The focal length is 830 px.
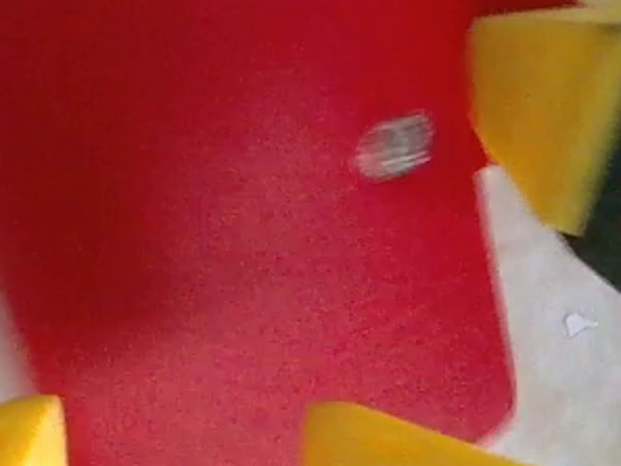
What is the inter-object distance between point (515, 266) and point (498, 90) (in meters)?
0.08

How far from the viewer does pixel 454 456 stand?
0.08 metres

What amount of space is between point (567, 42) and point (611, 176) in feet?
0.07

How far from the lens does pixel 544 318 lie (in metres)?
0.23

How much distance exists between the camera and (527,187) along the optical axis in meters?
0.13

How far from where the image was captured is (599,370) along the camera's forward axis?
0.815 feet

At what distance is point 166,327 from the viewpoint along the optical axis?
0.12m

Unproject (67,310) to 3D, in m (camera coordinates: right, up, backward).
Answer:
(-0.033, -0.011, -0.111)

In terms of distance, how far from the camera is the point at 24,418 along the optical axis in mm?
82

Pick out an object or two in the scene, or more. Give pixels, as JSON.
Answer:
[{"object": "red card holder", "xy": [191, 155]}]

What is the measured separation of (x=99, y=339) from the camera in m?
0.11

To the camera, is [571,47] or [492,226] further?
[492,226]

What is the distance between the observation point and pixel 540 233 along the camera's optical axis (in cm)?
21.6

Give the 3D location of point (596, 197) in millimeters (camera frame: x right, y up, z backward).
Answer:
(41, 6, -126)

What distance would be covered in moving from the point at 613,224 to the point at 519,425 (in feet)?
0.38

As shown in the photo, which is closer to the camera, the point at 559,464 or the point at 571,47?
the point at 571,47

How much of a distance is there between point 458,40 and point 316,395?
0.06 meters
